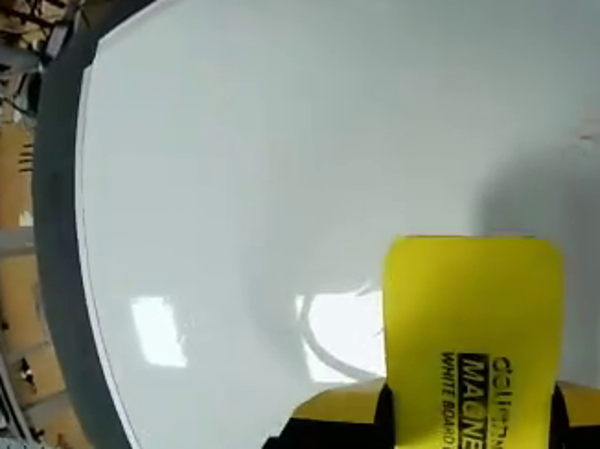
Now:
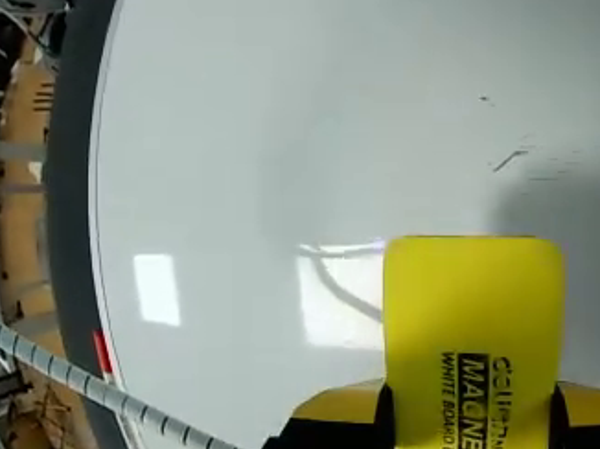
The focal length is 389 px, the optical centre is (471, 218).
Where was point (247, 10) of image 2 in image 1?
[231, 289]
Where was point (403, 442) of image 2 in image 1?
moved
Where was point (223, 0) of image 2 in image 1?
[198, 262]
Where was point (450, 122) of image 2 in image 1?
hidden
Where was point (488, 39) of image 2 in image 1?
hidden
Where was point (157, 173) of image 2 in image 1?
[187, 421]
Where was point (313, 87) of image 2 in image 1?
hidden
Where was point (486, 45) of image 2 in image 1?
hidden
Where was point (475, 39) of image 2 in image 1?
hidden
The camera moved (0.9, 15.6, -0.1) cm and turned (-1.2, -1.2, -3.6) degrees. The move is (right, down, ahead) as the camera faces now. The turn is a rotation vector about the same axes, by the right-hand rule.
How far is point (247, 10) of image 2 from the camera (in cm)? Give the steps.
Same point in image 1: (231, 289)
Lens distortion: too large to triangulate
Estimated depth ≈ 18.6 cm
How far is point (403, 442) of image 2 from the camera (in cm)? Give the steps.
Same point in image 1: it moved, so can't triangulate
Estimated depth ≈ 9.1 cm
